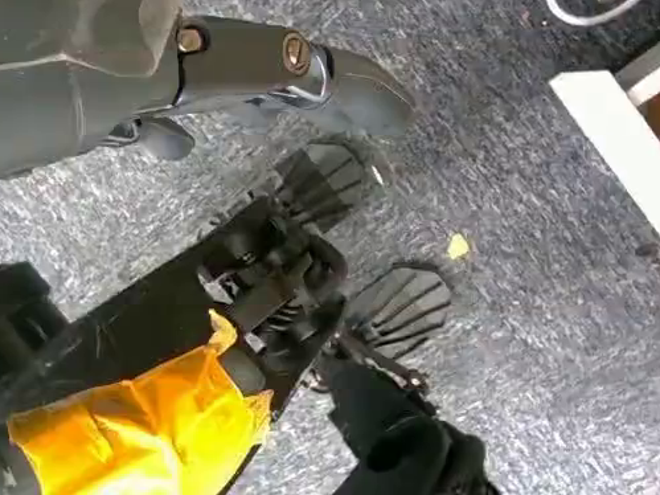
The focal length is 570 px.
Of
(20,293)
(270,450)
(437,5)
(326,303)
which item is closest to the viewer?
(20,293)

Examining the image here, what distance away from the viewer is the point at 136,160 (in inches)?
29.58

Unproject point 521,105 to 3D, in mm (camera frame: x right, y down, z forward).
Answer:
(213, -160, 669)

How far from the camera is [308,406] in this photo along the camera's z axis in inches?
32.87

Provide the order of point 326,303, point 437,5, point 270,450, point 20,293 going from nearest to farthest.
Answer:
point 20,293, point 326,303, point 437,5, point 270,450

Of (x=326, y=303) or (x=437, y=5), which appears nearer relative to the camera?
(x=326, y=303)

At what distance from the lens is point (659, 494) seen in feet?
2.62

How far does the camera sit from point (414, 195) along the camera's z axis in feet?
2.34

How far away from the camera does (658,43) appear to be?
0.64m

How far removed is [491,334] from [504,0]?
0.40 metres

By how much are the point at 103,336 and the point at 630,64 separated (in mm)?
594

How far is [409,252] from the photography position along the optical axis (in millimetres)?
734

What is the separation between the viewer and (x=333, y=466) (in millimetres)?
863

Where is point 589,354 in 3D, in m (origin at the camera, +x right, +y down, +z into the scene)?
(0.324, 0.135, 0.749)

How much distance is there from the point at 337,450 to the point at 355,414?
0.43 metres

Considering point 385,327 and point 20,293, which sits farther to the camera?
point 385,327

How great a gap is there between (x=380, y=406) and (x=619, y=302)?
425 millimetres

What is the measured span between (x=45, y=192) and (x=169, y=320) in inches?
25.55

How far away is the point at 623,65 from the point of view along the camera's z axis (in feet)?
2.13

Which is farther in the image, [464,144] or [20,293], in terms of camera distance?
[464,144]

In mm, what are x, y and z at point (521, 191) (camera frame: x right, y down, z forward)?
(223, -66, 697)

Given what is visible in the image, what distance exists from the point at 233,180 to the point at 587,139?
16.58 inches

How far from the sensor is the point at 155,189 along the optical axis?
758mm
